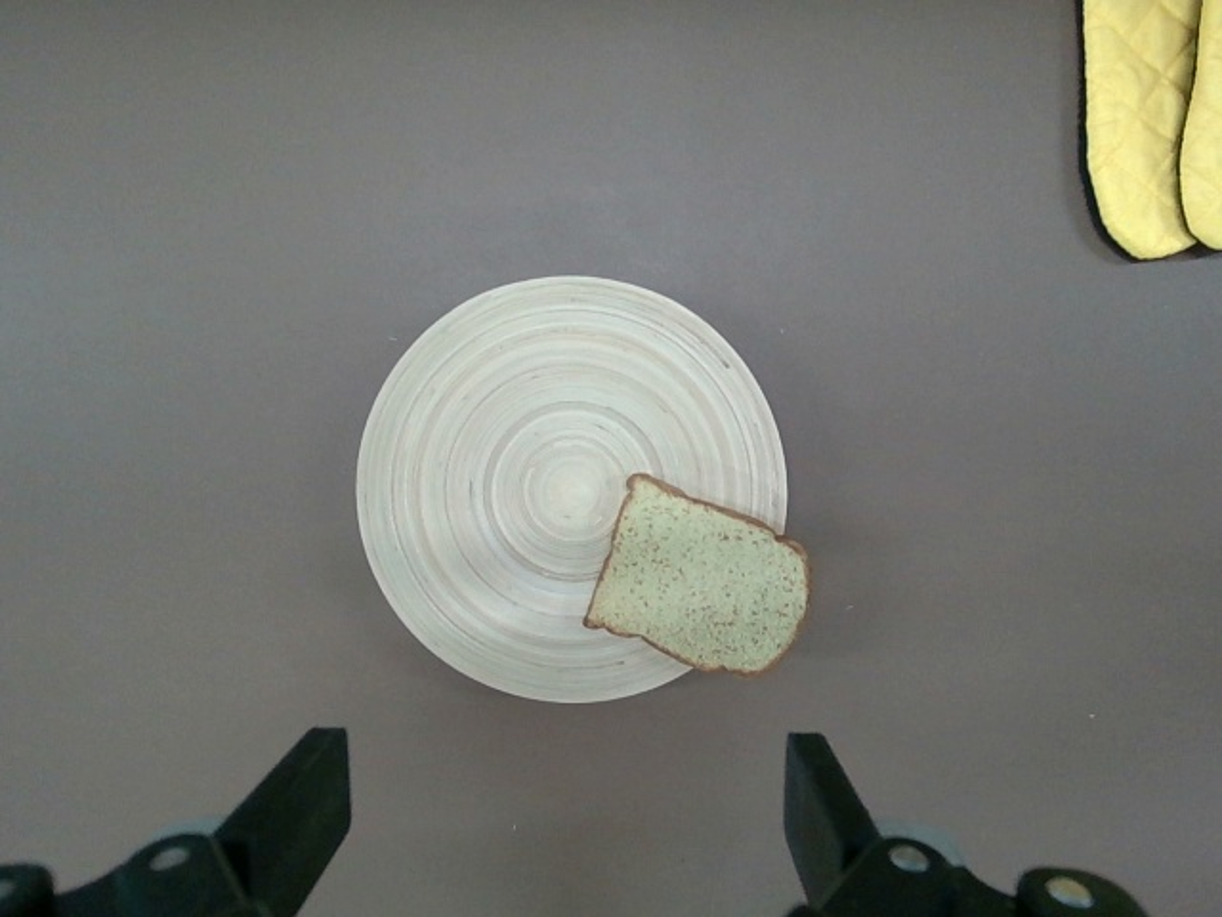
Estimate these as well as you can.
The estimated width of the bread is 0.138 meters.
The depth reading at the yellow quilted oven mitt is 0.498 meters.
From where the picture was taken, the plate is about 0.541 meters away.
